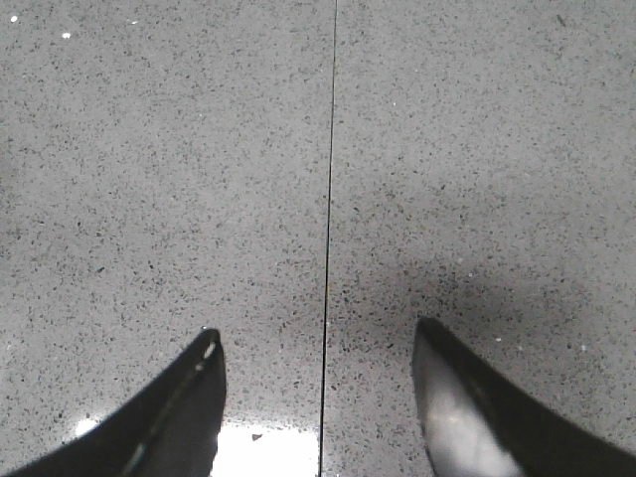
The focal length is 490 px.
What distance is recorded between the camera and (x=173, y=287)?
0.330 metres

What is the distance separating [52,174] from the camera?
1.155 ft

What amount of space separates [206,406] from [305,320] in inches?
9.09

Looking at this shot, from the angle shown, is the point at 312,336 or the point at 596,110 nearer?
the point at 312,336

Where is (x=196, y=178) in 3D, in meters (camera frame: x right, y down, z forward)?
(-0.085, -0.035, 0.349)

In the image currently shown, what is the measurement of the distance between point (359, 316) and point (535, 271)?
4.73 inches

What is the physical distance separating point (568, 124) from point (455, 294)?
14.8 cm

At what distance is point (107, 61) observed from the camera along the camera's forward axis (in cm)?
37.3

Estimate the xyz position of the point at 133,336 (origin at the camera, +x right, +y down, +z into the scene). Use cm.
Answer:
(-11.9, 7.2, 32.3)

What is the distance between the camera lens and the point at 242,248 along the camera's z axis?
33.5 centimetres

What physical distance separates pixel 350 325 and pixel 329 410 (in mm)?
54

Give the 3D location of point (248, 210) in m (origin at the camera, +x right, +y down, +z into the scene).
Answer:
(-0.046, -0.012, 0.342)

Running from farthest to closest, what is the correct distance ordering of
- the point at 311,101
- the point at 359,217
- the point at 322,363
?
the point at 311,101, the point at 359,217, the point at 322,363

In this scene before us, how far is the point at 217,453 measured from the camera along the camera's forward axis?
101 millimetres

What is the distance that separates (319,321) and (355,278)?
3.7cm

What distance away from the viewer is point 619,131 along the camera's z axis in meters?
0.348

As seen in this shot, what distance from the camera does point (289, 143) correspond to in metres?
0.353

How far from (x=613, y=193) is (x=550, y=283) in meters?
0.079

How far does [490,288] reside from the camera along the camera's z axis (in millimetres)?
324

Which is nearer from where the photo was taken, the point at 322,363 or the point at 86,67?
the point at 322,363

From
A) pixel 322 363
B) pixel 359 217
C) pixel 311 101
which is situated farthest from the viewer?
pixel 311 101

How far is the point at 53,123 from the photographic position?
362 mm

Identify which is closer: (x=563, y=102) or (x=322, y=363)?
(x=322, y=363)
